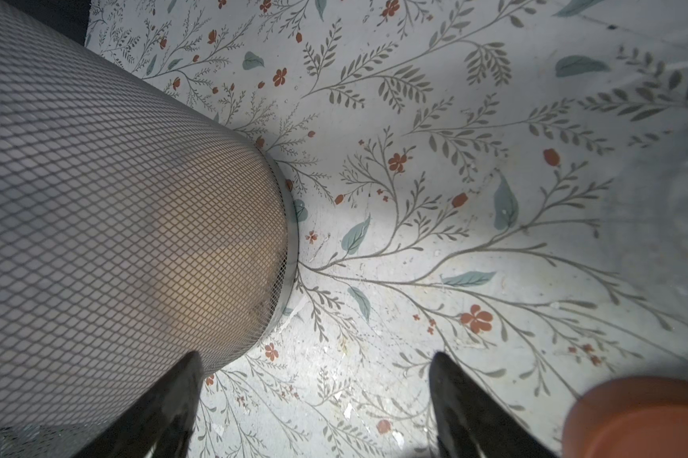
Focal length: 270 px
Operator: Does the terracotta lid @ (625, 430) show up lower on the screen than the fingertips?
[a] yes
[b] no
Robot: a
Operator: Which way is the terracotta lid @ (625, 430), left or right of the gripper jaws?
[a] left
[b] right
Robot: b
